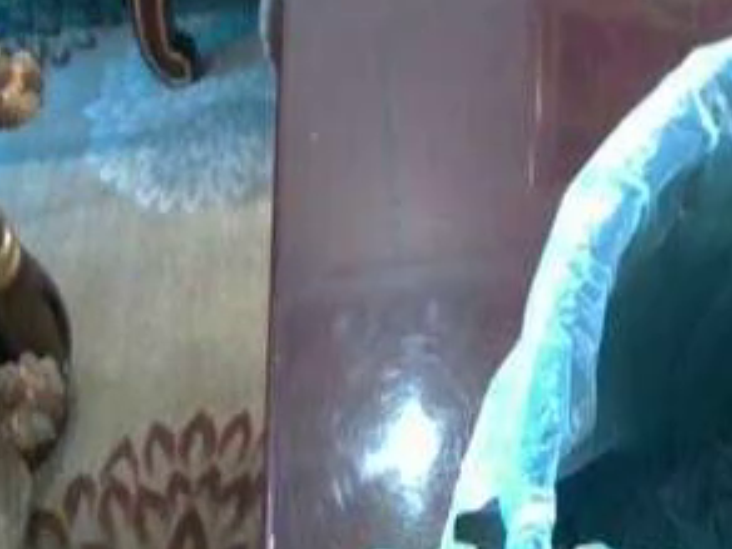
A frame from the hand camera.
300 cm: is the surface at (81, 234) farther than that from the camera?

nope

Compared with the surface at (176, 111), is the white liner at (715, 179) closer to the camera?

yep

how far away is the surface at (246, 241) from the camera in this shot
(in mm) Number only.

1381

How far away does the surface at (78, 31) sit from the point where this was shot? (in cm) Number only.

167

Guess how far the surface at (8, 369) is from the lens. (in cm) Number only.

108

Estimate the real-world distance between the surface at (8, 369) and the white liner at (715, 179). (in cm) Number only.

102

